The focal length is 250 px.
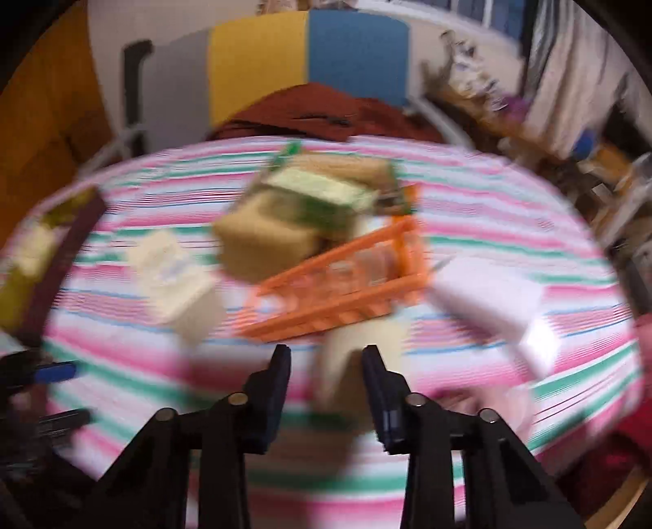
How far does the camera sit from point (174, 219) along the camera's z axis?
0.260m

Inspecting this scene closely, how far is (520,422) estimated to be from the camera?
105 mm

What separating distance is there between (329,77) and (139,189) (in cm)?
74.8

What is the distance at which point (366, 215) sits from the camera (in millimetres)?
156

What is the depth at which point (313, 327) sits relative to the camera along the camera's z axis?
142 millimetres

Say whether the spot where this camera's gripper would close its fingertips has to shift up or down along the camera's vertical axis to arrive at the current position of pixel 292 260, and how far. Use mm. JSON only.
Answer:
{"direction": "up", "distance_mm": 54}

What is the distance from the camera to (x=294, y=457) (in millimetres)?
135

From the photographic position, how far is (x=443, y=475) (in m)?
0.043

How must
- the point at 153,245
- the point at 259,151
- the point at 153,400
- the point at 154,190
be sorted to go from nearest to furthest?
the point at 153,400 → the point at 153,245 → the point at 154,190 → the point at 259,151

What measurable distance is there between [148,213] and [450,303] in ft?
1.211

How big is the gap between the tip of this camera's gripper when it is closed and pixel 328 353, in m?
0.007

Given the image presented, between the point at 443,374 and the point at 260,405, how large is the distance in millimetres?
149

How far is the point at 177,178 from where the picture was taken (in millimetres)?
316

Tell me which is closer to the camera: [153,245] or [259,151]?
[153,245]

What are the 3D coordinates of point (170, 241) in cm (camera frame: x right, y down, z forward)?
(-12.3, -3.5, 17.1)

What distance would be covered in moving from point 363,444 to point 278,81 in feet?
3.292

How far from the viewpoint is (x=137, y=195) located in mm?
295

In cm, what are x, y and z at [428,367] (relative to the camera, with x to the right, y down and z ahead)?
(7.9, 6.3, 17.2)

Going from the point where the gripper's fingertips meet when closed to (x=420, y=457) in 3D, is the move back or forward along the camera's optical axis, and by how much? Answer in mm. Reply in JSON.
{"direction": "back", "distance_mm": 79}

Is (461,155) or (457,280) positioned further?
(461,155)

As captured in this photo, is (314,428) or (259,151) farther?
(259,151)

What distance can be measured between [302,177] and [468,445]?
0.578 ft

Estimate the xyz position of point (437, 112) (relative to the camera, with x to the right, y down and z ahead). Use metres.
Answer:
(0.362, -0.559, 0.610)

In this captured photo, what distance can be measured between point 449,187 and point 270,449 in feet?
1.249

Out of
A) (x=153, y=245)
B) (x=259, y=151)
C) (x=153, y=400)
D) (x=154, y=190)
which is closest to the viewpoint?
(x=153, y=400)

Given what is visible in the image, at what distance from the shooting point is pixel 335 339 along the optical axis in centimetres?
13.8

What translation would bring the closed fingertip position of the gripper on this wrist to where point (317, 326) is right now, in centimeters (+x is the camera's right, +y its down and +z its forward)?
(-0.5, -1.3, 1.2)
